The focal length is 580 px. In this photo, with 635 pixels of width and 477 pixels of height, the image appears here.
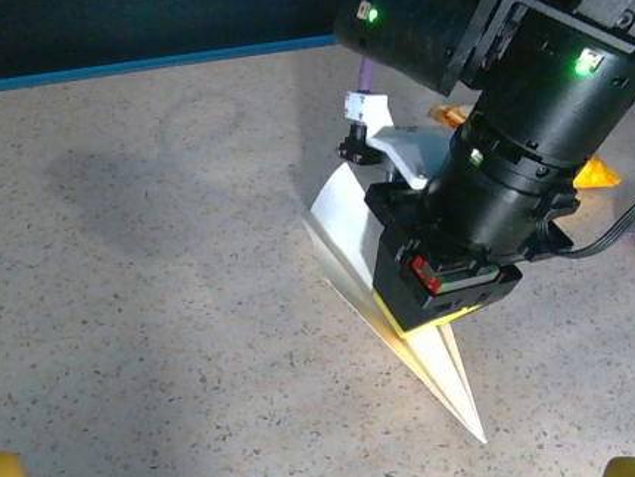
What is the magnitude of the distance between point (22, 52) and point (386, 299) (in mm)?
447

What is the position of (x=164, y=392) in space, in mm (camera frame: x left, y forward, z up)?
(87, 320, -88)

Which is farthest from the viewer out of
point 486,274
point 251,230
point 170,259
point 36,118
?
point 36,118

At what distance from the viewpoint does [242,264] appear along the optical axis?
40.2 cm

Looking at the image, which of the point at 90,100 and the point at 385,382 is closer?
the point at 385,382

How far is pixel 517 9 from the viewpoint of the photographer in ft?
0.748

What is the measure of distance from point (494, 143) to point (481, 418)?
175 millimetres

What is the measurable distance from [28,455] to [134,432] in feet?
0.175

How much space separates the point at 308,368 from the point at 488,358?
0.121 metres

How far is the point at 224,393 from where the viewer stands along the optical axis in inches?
12.80

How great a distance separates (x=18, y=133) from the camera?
1.553ft

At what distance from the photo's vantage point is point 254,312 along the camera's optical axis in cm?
37.2

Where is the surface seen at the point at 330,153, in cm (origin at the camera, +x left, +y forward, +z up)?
(-1.2, 51.8, 7.5)

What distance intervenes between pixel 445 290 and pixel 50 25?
1.576ft

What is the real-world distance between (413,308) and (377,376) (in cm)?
6.3

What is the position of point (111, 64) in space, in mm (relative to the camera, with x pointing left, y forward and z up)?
(217, 609, 183)

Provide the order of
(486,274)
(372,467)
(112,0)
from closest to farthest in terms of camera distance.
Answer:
1. (486,274)
2. (372,467)
3. (112,0)

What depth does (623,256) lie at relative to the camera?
47.6 cm

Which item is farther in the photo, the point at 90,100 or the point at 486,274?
the point at 90,100

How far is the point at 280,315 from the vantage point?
14.72 inches

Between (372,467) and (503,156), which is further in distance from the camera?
(372,467)

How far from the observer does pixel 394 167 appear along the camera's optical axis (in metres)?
0.336

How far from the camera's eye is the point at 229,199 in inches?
17.76
